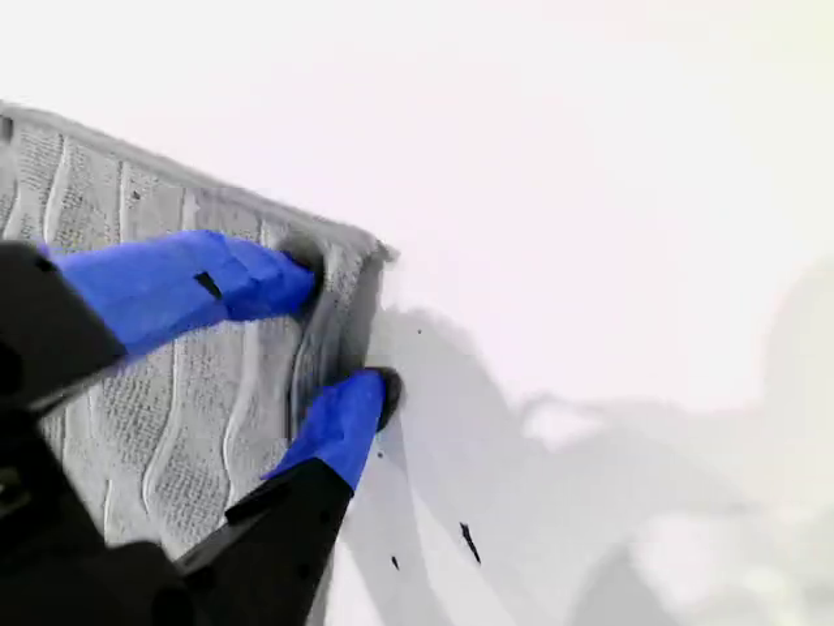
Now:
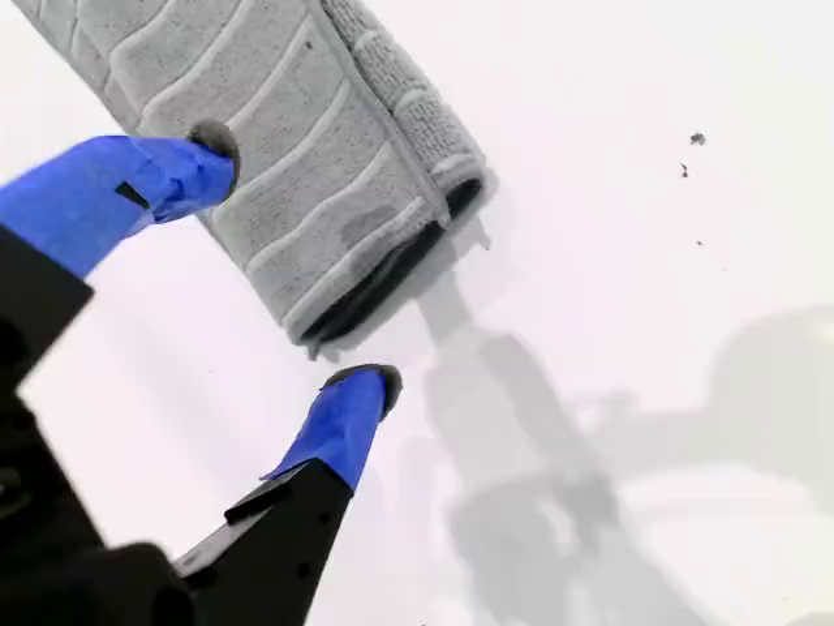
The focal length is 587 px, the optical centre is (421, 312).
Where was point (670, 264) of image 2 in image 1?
out of view
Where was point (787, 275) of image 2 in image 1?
out of view
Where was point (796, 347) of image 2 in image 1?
out of view
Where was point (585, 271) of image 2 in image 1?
out of view
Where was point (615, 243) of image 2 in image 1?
out of view
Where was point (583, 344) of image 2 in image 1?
out of view
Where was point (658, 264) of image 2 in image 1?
out of view
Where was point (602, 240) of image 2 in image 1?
out of view
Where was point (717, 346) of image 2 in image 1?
out of view
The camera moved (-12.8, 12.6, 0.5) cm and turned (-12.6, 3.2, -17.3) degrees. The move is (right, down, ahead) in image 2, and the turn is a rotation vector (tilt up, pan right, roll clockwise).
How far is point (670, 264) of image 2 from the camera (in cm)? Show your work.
In image 1: out of view, so can't triangulate
Depth: about 16.5 cm
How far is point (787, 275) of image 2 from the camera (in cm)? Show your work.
In image 1: out of view, so can't triangulate
Depth: about 15.5 cm
